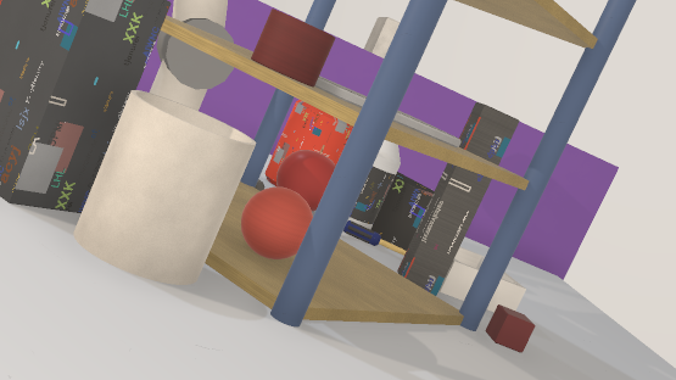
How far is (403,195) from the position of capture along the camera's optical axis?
1054 mm

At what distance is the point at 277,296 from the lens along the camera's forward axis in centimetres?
60.3

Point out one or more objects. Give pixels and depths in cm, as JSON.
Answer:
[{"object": "box", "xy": [456, 200], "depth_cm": 86.7}, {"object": "screwdriver", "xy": [369, 236], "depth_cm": 99.7}, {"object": "phone", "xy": [398, 119], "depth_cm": 72.4}]

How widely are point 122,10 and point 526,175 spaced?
38.3 cm

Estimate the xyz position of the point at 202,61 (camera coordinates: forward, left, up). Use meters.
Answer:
(0.936, 0.140, 0.133)

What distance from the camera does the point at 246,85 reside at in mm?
1367

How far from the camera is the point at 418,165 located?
1423mm

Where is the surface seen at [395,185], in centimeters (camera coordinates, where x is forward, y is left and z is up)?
(106.5, -6.8, 0.5)

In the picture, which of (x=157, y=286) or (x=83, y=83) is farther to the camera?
(x=83, y=83)

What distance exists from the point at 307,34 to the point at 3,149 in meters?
0.22

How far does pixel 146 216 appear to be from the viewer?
0.55 m

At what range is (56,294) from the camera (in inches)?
18.36

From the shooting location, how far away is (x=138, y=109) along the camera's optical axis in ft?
1.80

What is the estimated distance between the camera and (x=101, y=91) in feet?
1.96

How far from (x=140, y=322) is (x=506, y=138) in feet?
1.58
